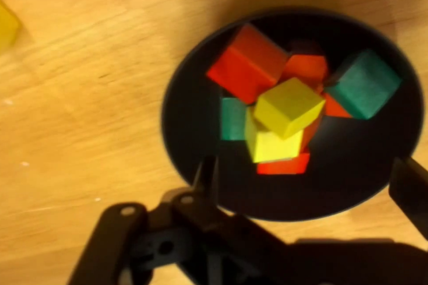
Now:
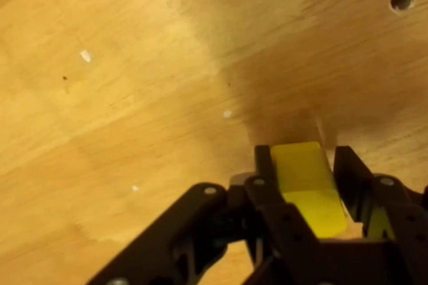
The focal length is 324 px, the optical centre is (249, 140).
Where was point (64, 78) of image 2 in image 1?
out of view
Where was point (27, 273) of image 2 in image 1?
out of view
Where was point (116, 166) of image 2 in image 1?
out of view
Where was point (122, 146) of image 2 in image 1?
out of view
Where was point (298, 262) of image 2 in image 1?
on the gripper
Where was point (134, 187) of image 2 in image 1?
out of view
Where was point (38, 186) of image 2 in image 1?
out of view
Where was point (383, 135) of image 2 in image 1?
[74, 24]
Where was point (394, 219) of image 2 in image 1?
on the gripper
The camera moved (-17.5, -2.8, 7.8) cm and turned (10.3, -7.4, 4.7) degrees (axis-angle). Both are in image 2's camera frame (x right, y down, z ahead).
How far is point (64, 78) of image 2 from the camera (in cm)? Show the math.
Same point in image 1: out of view, so can't triangulate
Estimated depth ≈ 18.1 cm
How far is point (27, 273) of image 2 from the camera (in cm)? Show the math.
Same point in image 1: out of view, so can't triangulate
Estimated depth ≈ 26.3 cm
